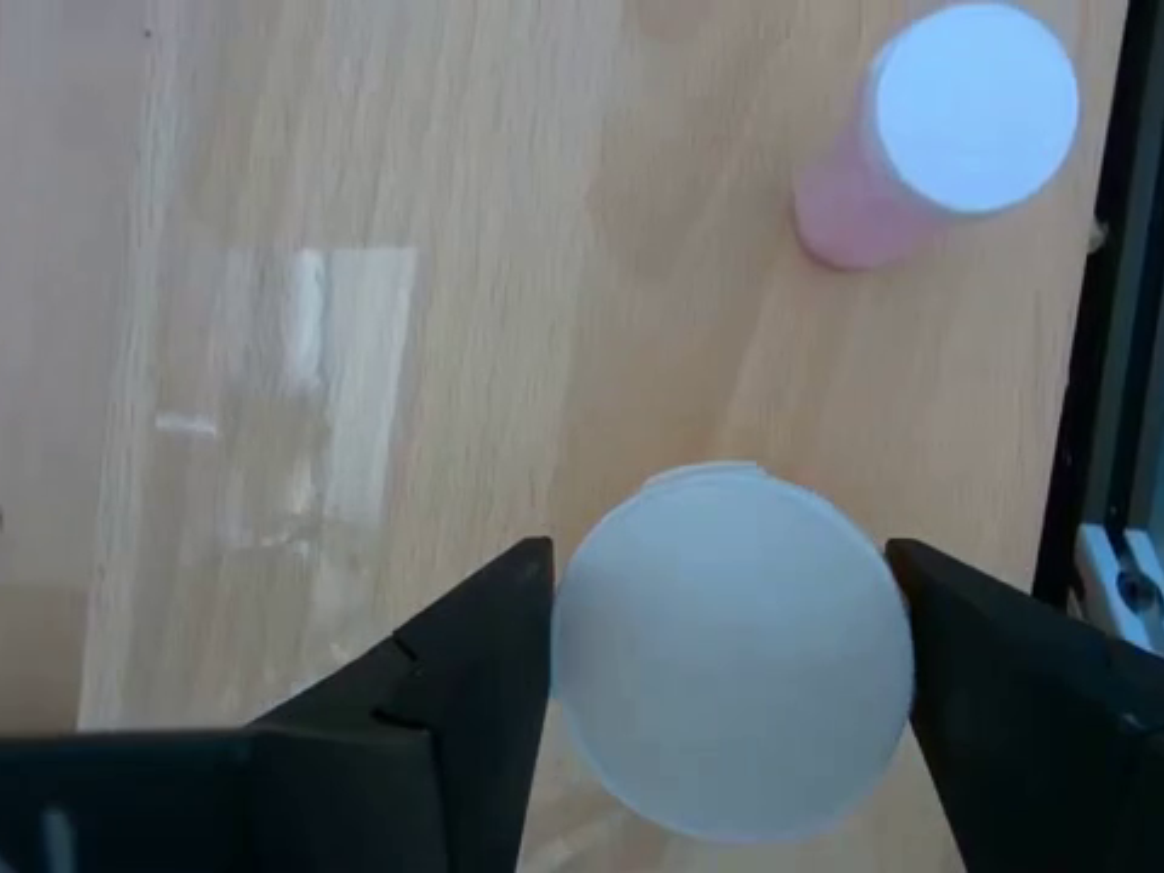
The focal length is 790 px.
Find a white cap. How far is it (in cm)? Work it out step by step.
Pixel: (731, 653)
Edge pixels: (566, 574), (898, 740)
Size in pixels = √((898 − 566)² + (740 − 574)²) = 371 px
True size ≈ 4.4 cm
Distance = focal length × true size / size in pixels = 790 × 4.4 / 371 = 9.4 cm
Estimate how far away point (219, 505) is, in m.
0.163
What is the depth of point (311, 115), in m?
0.157
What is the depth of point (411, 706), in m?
0.061
